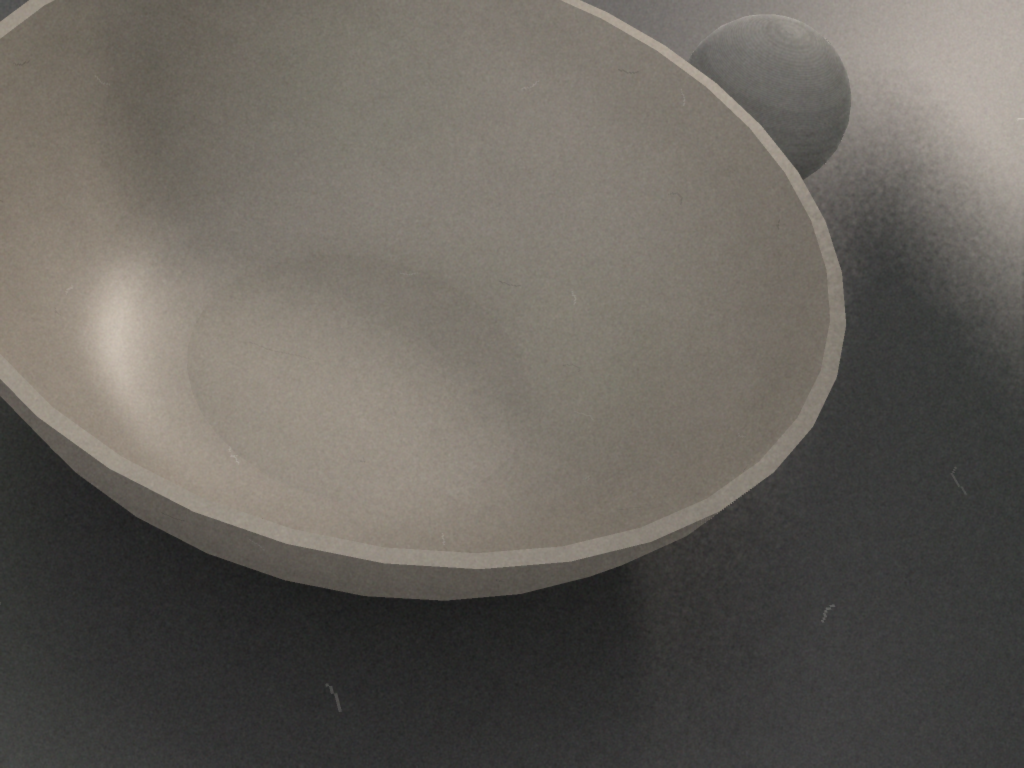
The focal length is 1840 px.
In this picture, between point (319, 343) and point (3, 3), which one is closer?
point (319, 343)

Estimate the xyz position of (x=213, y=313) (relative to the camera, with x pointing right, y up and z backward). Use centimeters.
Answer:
(-5.8, 1.4, -36.0)

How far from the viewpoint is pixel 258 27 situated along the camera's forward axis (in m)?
0.380

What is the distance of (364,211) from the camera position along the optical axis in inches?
15.27

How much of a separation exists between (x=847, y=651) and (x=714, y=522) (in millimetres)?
36

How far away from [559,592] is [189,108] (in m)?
0.126

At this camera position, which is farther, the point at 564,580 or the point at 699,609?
the point at 699,609

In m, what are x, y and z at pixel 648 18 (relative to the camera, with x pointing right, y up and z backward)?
(0.035, 0.094, -0.474)

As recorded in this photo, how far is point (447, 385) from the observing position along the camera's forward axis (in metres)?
0.360

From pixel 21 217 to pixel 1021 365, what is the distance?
217 millimetres

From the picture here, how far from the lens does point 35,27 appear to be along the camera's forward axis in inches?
13.49

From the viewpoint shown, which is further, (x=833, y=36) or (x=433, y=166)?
(x=833, y=36)

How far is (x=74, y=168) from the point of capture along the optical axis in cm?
35.3

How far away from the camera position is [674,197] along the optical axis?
1.237ft

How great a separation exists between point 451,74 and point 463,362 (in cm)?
6.7

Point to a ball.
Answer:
(782, 83)

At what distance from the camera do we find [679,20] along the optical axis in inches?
18.78

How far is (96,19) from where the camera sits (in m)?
0.356
